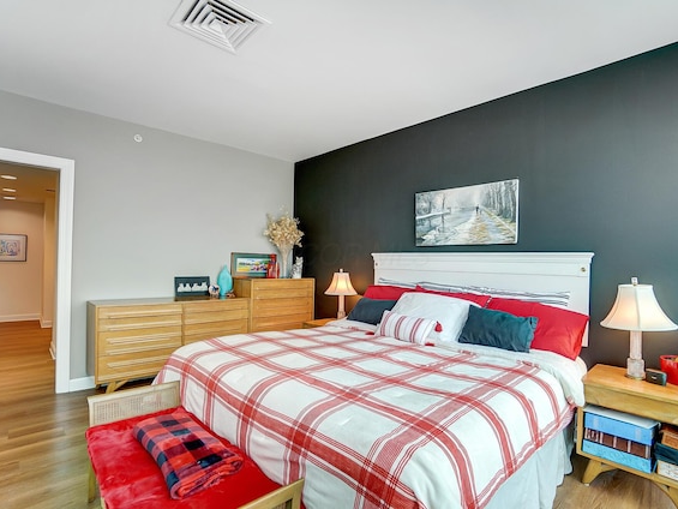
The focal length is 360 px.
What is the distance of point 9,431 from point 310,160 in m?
3.89

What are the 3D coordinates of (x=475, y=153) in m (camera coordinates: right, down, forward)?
(1.22, -0.90, 3.18)

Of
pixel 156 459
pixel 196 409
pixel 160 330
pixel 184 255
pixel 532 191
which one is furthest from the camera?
pixel 184 255

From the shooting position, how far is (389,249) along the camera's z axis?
12.9 feet

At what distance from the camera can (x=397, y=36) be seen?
2240 millimetres

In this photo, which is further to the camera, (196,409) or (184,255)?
(184,255)

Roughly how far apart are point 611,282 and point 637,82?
134 centimetres

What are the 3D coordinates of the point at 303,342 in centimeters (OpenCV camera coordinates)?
(-24, 60, 248)

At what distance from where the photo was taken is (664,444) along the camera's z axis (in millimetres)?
1803

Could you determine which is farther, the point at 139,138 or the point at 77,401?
the point at 139,138

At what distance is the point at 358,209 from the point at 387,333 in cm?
191

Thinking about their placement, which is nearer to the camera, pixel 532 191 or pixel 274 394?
pixel 274 394

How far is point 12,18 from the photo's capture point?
2228 mm

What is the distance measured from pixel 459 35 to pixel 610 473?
9.13ft

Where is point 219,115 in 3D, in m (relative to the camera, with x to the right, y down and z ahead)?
(-1.16, -1.34, 3.59)

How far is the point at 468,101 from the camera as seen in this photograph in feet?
10.2

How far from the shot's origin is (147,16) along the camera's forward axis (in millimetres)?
2142

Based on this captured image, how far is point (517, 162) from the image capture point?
291 centimetres

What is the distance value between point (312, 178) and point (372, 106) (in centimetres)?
177

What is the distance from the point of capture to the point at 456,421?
50.2 inches

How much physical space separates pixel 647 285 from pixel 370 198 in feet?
8.63

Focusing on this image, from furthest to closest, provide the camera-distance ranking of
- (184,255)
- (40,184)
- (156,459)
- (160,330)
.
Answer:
(40,184) → (184,255) → (160,330) → (156,459)

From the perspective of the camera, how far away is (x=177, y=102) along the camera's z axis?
3.30 metres
